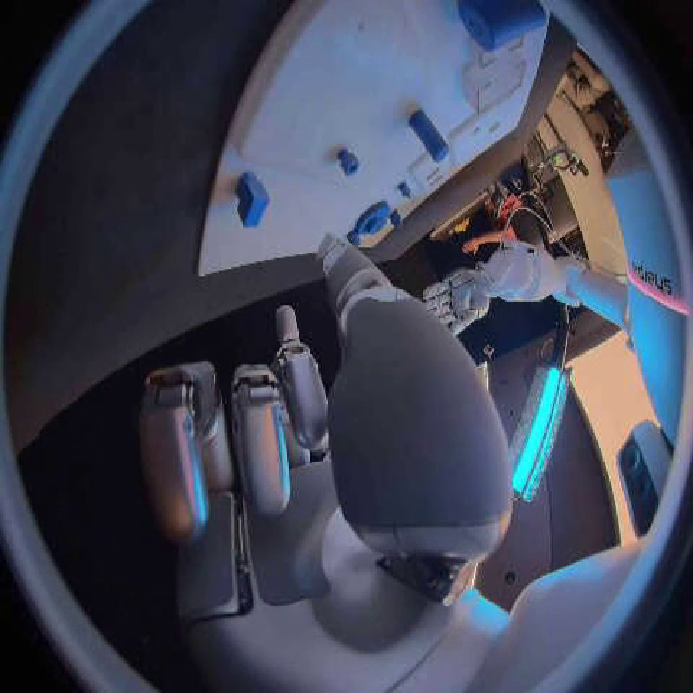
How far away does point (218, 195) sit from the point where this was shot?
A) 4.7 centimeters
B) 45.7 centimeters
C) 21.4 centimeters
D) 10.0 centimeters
D
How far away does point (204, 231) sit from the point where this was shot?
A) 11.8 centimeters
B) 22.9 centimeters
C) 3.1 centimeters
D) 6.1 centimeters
A
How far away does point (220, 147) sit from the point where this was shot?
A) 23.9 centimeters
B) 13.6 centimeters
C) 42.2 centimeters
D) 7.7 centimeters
D
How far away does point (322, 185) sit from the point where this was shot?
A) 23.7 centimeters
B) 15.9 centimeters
B
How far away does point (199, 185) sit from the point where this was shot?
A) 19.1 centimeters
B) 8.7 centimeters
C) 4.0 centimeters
B
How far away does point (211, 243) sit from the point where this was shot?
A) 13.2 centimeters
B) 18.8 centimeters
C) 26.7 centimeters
A
